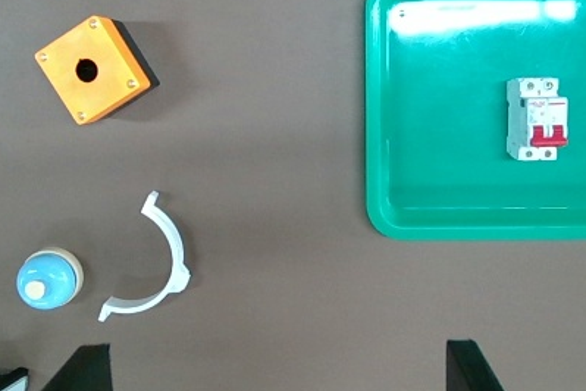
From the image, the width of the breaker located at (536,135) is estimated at 5.6 cm.
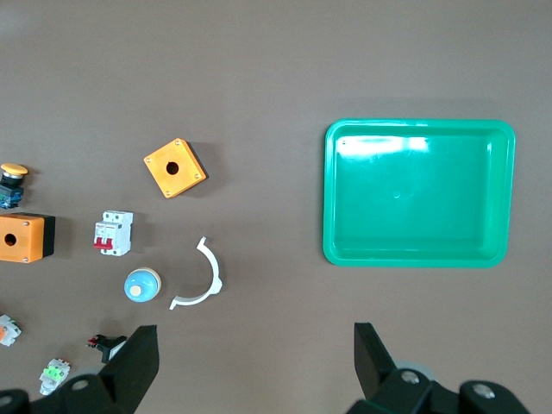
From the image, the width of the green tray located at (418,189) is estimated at 33.5 cm.
